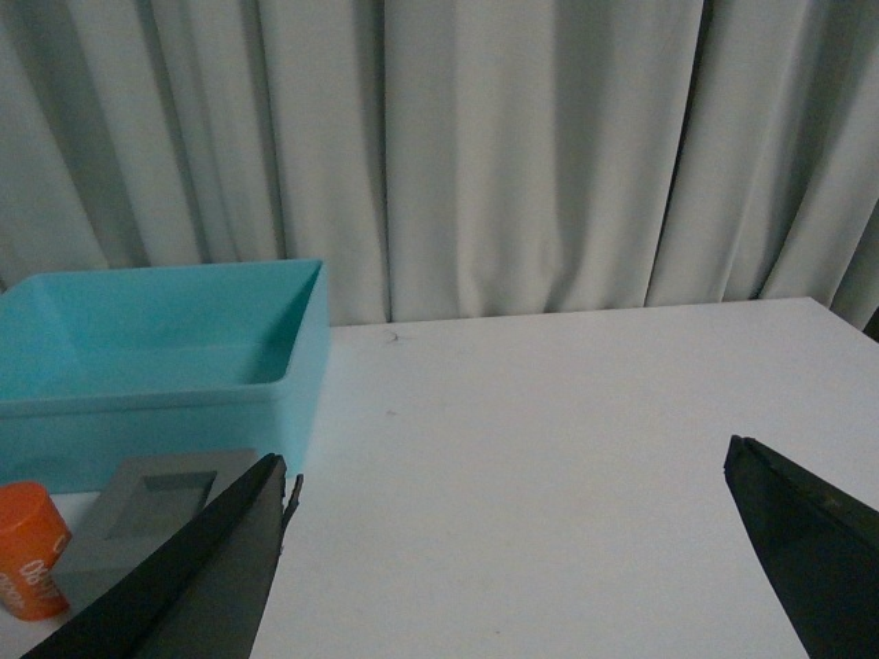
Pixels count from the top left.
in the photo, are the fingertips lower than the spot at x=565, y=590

No.

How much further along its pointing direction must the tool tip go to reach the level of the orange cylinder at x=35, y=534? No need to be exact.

Looks like 15 centimetres.

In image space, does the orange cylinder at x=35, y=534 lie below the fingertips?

Yes.

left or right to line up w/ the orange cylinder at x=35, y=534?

From what I can see, left.

